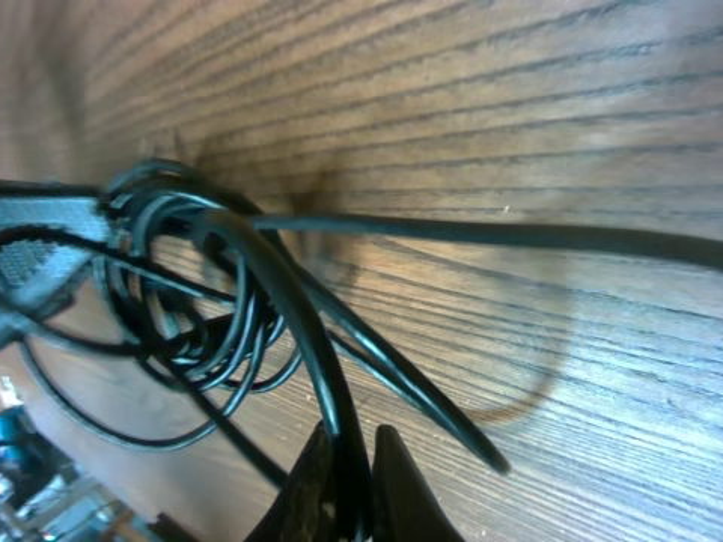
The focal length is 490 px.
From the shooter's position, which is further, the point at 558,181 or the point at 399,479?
the point at 558,181

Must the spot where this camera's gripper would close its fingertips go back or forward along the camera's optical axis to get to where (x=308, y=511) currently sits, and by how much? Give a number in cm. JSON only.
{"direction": "back", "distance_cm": 3.4}

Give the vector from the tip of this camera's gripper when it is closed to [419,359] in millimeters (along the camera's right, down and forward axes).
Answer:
(20, -2, 87)

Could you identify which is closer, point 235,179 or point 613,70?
point 613,70

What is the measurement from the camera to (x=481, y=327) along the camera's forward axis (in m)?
0.158

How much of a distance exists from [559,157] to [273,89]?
0.099 m

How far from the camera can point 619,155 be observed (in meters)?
0.112

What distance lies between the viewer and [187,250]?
9.69 inches

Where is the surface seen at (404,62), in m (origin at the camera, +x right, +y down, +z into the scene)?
(0.012, -0.058, 0.134)

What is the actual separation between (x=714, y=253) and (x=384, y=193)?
0.297ft

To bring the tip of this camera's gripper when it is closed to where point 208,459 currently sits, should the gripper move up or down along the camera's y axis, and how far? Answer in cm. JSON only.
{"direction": "down", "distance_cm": 10.9}

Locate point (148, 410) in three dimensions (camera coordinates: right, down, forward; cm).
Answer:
(-17.6, 11.5, 40.6)

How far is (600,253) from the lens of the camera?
12.5cm

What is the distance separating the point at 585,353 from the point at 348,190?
9.0 centimetres

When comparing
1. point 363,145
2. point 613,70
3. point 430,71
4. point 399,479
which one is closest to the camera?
point 399,479

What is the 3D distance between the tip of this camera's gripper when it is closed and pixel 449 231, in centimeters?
7.6

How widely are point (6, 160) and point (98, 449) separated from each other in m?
0.390

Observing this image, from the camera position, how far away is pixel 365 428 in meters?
0.223

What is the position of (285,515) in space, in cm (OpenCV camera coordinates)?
(-0.9, 3.0, 6.1)

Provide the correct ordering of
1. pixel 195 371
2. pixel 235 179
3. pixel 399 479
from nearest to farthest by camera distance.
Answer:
pixel 399 479
pixel 195 371
pixel 235 179

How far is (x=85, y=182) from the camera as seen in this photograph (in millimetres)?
290

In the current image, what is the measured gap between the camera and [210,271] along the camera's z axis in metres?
0.241

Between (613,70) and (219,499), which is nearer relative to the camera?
(613,70)

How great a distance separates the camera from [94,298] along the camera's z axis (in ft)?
1.210

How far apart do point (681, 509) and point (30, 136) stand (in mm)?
379

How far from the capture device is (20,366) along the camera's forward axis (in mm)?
666

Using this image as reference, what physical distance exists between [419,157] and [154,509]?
0.567m
